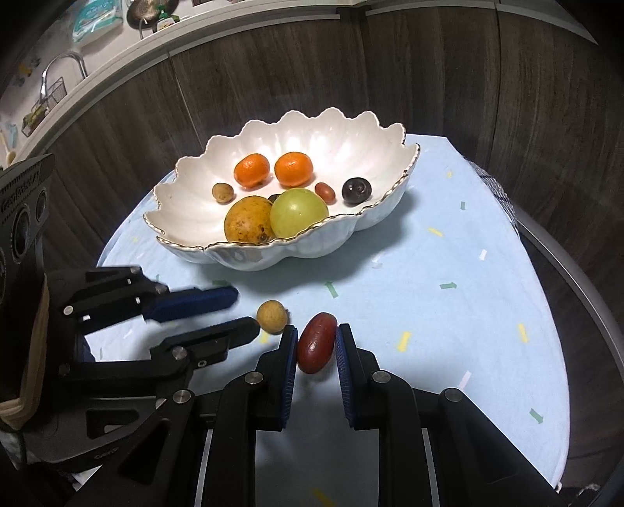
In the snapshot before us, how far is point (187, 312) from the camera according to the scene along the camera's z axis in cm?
12.4

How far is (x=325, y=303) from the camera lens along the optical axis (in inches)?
6.91

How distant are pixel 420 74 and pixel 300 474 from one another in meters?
0.57

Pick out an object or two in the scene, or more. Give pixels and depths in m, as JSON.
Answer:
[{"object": "green round fruit", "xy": [298, 213], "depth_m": 0.177}, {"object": "red oblong fruit", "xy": [317, 342], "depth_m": 0.115}, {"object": "scalloped white bowl", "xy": [394, 154], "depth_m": 0.214}, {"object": "pale blue tablecloth", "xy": [449, 273], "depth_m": 0.169}, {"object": "dark plum", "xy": [356, 190], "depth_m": 0.215}, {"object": "yellow-brown mango-like fruit", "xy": [250, 218], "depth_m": 0.189}]

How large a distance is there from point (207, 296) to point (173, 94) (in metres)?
0.51

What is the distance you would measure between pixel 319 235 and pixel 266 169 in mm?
183

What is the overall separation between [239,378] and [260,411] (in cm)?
1.6

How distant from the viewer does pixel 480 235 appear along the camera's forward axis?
0.18 meters

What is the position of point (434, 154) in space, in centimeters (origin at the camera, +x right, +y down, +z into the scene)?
(17.1, -16.4, 28.8)

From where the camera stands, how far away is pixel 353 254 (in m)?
0.20

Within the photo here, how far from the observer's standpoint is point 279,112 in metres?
0.48

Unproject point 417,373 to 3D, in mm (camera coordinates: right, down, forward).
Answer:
(63, 65, 129)

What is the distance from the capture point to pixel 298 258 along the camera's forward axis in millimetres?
208

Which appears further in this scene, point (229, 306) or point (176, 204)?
point (176, 204)

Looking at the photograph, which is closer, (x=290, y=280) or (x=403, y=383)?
(x=403, y=383)

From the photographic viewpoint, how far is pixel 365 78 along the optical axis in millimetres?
468

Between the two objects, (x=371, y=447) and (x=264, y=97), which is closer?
(x=371, y=447)

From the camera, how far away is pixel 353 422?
6.6 centimetres
